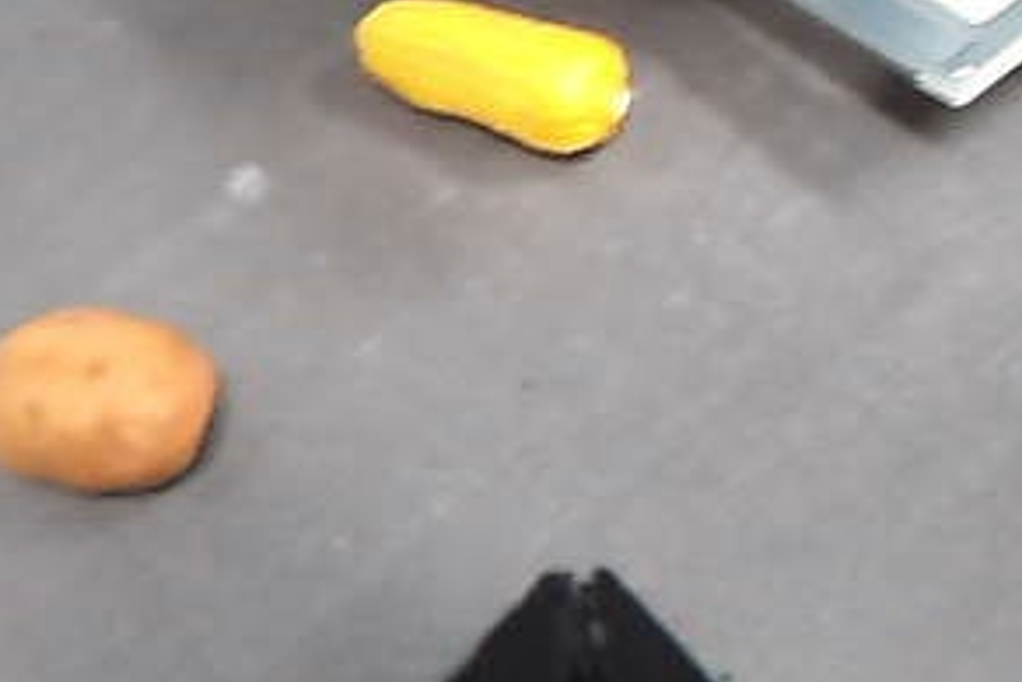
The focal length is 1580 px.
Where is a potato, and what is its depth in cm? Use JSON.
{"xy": [96, 396], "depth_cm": 53.6}
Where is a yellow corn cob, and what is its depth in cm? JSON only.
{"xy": [537, 82], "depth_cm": 60.3}
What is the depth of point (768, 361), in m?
0.548
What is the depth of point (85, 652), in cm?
53.5
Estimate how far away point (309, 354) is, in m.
0.595
